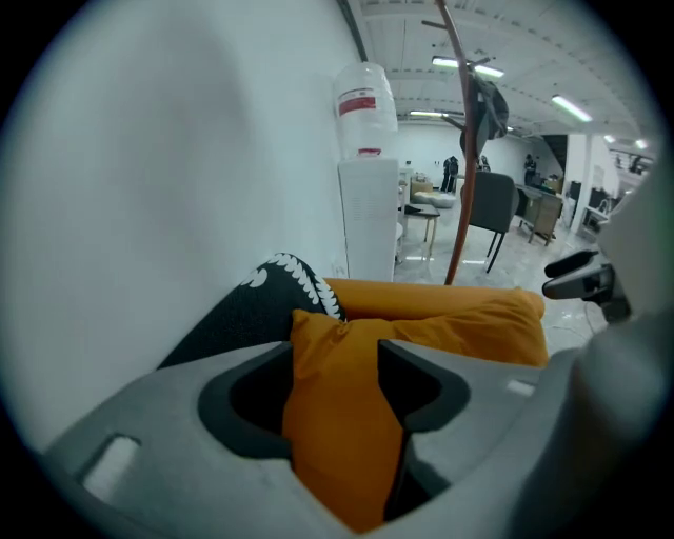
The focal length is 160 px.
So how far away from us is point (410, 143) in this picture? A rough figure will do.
146 inches

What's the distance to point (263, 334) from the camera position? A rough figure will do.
8 inches

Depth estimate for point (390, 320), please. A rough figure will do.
13 inches

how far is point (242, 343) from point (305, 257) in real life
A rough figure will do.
12 inches

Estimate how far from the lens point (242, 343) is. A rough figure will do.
7 inches

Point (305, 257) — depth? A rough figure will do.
18 inches

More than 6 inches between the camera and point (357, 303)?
yes

